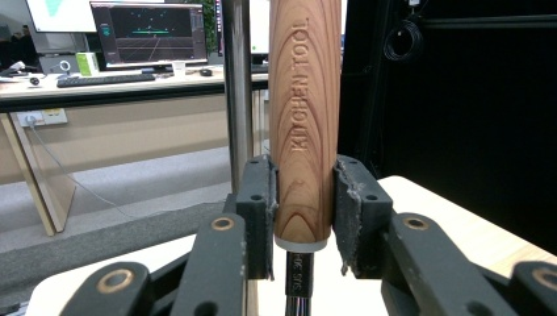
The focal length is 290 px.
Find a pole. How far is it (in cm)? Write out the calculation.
Position in the image: (238, 92)
Opposite edges: (226, 96), (251, 96)
Size in the image = 251 - 226 = 25 px
Actual size: about 1.7 cm
Distance from the camera = focal length * actual size / size in the image = 290 * 1.7 / 25 = 19.7 cm
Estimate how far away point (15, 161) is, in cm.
133.7
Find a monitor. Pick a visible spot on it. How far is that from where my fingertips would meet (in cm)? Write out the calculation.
Where the fingertips would meet: at (302, 177), depth: about 11.4 cm
Monitor: at (149, 32), depth: about 172.6 cm
Ahead = object depth - fingertip depth = 172.6 - 11.4 = 161.2 cm
Right of the fingertips: about -79.9 cm
Down from the fingertips: about -77.4 cm
Total distance = sqrt(ahead^2 + right^2 + down^2) = sqrt(161.2^2 + (-79.9)^2 + (-77.4)^2) = 195.9 cm
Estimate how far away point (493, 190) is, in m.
1.16
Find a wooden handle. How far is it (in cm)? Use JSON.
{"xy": [305, 125], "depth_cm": 9.8}
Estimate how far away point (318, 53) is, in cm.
9.4
